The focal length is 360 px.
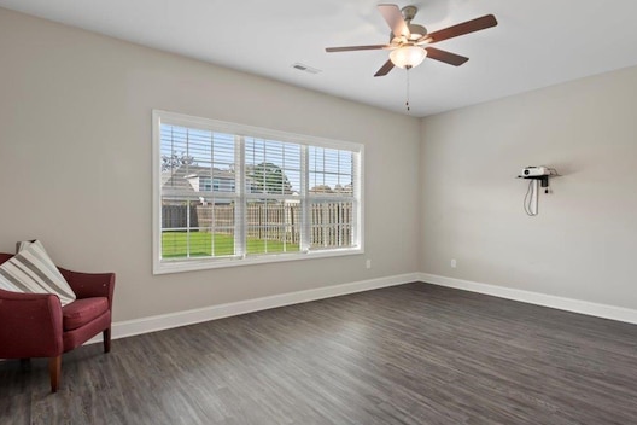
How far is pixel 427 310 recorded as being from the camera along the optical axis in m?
4.44

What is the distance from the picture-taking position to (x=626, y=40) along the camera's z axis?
3295mm

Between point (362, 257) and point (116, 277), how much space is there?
10.8 ft

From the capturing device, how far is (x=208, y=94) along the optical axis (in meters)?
4.08

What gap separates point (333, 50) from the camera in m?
2.82

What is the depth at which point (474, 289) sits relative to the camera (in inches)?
215

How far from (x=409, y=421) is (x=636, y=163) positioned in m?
3.94

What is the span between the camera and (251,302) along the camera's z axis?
441 centimetres

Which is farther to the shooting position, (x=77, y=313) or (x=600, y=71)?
(x=600, y=71)

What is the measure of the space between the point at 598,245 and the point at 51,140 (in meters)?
5.84

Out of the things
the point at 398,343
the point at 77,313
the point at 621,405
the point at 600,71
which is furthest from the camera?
the point at 600,71

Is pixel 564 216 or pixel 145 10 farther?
pixel 564 216

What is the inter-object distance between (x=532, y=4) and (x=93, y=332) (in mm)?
4257

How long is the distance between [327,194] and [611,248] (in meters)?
3.55

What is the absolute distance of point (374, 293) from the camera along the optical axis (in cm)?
535

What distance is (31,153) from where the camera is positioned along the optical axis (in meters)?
3.17

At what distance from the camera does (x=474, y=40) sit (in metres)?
3.36

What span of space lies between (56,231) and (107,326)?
3.19ft

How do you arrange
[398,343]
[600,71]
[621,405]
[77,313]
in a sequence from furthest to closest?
[600,71], [398,343], [77,313], [621,405]

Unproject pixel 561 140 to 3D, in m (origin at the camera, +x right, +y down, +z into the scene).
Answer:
(3.12, -0.92, 4.50)

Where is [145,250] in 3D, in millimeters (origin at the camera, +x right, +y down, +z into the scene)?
(-1731, 380, 3716)

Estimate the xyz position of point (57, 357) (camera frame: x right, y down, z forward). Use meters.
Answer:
(-1.75, 0.97, 2.51)

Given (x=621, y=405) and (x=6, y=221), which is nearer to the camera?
(x=621, y=405)
